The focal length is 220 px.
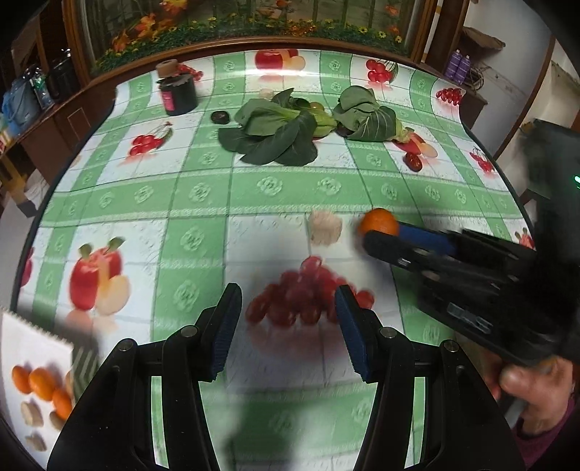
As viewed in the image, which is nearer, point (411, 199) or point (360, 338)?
point (360, 338)

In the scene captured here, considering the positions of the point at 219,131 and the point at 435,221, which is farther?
the point at 219,131

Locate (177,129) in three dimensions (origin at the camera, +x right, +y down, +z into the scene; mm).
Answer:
(-156, -152, 263)

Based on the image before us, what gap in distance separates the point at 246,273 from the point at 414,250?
0.119 metres

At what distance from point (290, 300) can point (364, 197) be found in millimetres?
127

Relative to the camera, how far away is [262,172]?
0.221 meters

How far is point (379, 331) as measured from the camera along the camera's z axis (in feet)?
0.244

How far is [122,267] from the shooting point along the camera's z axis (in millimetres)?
160

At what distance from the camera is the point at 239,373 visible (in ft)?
0.426

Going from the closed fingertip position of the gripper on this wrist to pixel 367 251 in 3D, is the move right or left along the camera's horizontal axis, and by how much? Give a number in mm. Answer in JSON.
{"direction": "right", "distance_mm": 59}

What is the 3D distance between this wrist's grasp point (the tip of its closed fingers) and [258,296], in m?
0.037

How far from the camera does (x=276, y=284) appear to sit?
0.164 meters

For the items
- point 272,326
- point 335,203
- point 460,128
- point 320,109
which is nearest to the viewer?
point 272,326

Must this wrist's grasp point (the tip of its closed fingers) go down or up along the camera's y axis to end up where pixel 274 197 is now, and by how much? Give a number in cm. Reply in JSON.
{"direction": "up", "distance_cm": 7.2}

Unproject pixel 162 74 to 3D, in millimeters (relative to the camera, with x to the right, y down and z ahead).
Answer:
(-184, -238, 224)

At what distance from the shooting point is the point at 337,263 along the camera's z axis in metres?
0.176

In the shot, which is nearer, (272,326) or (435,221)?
(272,326)

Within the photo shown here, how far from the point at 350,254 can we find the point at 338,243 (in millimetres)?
14

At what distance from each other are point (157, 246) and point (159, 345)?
13.2 cm

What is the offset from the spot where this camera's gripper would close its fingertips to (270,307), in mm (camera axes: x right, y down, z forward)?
(-12, 16, 25)

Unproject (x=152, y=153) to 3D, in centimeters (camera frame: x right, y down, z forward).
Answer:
(-17.3, -10.8, 23.6)

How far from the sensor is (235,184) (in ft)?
0.691

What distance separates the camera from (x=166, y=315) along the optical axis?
0.145m

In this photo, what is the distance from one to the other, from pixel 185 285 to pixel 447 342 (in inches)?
6.70

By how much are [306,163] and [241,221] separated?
9.9 cm

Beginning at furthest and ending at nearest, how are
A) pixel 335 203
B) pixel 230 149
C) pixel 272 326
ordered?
pixel 230 149 → pixel 335 203 → pixel 272 326

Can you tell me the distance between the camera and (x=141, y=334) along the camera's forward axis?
134mm
